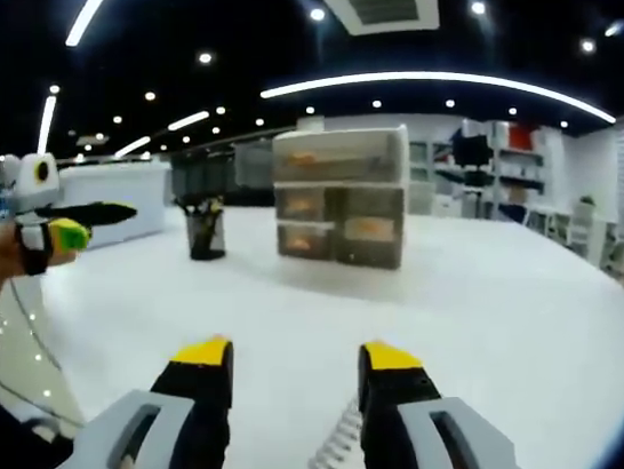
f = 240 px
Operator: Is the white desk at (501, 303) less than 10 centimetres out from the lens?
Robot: no
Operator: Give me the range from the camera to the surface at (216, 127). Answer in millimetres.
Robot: 5132 millimetres
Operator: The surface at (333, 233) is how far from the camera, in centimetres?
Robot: 40.6 centimetres
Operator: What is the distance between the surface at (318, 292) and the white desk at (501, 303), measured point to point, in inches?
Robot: 10.2 inches
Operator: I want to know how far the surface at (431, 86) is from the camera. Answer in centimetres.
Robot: 357.4 centimetres
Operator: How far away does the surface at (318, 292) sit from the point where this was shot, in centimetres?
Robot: 32.3 centimetres
